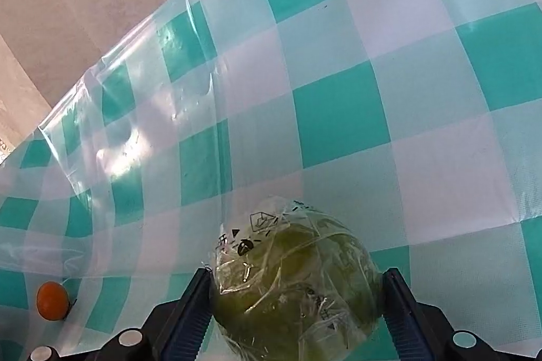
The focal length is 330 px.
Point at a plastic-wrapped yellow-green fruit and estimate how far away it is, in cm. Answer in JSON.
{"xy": [296, 297], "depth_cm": 8.9}
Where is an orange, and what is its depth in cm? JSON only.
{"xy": [51, 300], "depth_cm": 25.9}
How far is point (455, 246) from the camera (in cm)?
14.0
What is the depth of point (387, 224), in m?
0.163
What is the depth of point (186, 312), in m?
0.087
